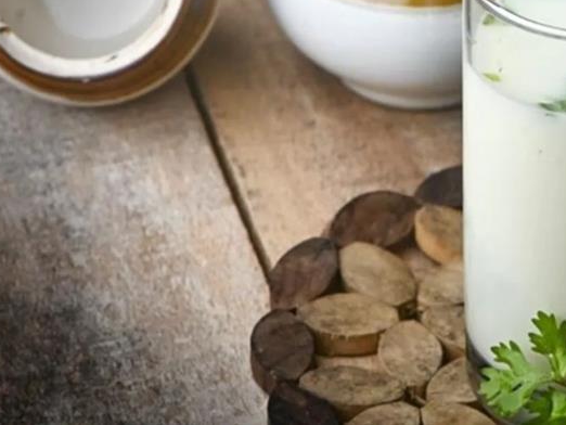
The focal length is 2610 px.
Euclidean distance the wooden slice trivet at pixel column 382, row 314 to the round wood slice at pixel column 351, row 388: 0.033 metres
the round wood slice at pixel column 351, row 388 z-depth: 0.721 metres
the wooden slice trivet at pixel column 382, row 314 camera depth: 0.748 metres
